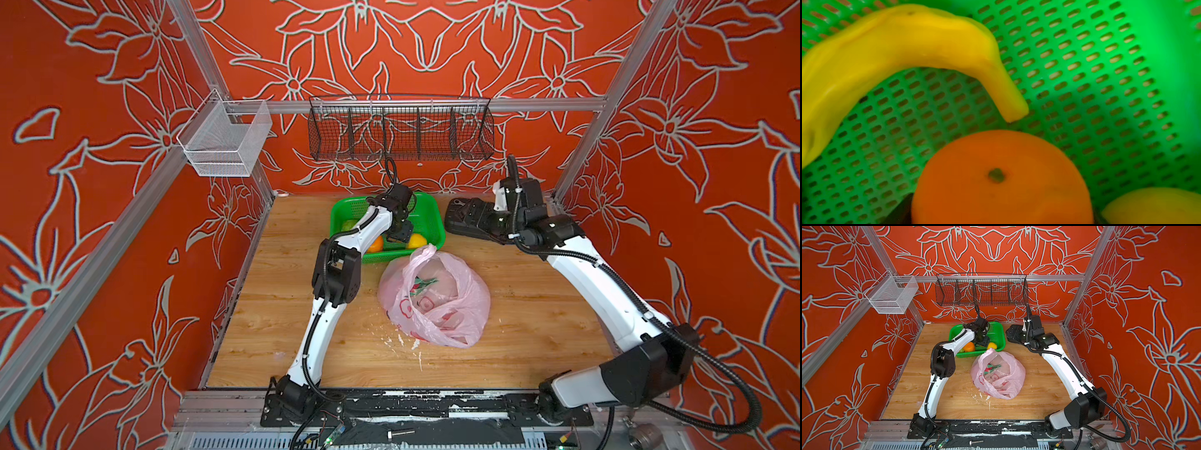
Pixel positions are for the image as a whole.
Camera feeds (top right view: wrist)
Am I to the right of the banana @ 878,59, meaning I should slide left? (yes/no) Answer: yes
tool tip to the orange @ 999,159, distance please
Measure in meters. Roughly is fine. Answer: 0.03
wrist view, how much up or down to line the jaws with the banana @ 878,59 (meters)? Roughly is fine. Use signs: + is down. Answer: -0.06
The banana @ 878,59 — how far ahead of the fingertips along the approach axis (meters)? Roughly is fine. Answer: 0.03
